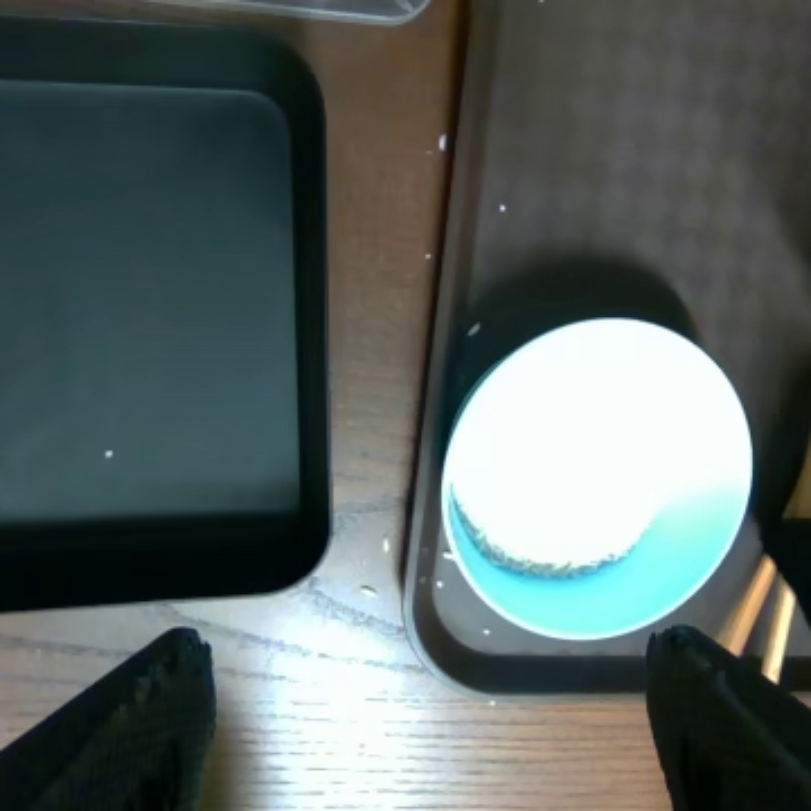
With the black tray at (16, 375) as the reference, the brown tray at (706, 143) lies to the right in the picture.
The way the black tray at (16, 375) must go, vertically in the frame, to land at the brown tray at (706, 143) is up.
